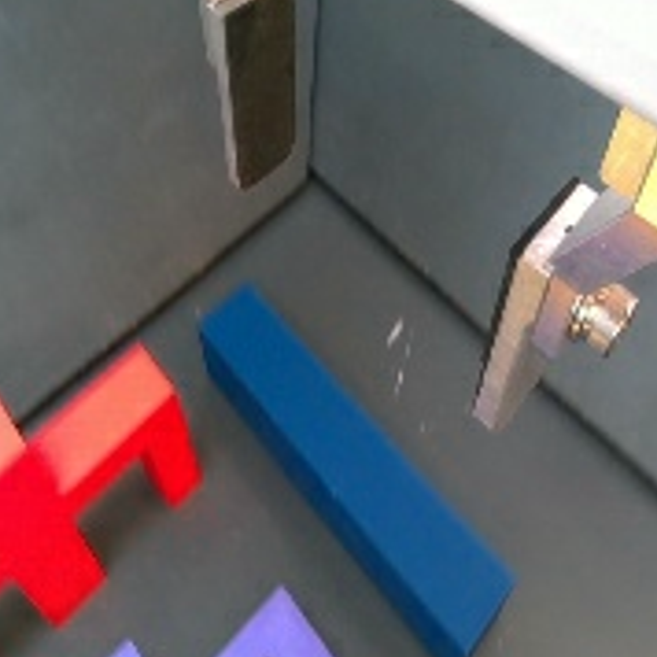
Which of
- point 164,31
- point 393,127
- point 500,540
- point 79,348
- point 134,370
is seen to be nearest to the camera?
point 134,370

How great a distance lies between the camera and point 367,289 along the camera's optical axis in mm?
402

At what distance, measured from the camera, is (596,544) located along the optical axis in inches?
12.17

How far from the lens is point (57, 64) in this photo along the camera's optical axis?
35.1 centimetres

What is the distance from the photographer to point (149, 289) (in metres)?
0.384

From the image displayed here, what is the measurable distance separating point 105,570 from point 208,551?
5.5cm

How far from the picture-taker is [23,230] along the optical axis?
0.343 meters

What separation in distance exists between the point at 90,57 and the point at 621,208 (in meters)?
0.342

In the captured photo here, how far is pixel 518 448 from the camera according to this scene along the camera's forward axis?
0.339 m

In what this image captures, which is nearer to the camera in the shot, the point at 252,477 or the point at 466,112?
the point at 252,477

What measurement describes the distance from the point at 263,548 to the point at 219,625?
3.8 centimetres

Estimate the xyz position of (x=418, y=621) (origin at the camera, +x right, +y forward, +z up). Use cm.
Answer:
(4.4, 27.1, -10.6)

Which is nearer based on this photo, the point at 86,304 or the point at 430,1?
the point at 86,304

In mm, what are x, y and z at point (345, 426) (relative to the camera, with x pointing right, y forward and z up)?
(9, 305, -39)

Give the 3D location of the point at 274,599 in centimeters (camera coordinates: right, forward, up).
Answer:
(-2.5, 26.6, -9.6)

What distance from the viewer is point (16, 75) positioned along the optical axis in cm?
33.9

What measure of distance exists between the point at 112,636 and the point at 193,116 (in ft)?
0.827

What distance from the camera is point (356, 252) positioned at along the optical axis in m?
0.420

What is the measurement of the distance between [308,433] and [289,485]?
0.129ft

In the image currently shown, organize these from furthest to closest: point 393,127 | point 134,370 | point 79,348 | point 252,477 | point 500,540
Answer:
1. point 393,127
2. point 79,348
3. point 252,477
4. point 500,540
5. point 134,370

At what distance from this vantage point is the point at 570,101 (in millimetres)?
355

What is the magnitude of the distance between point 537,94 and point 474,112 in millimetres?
40

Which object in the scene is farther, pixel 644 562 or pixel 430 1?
pixel 430 1
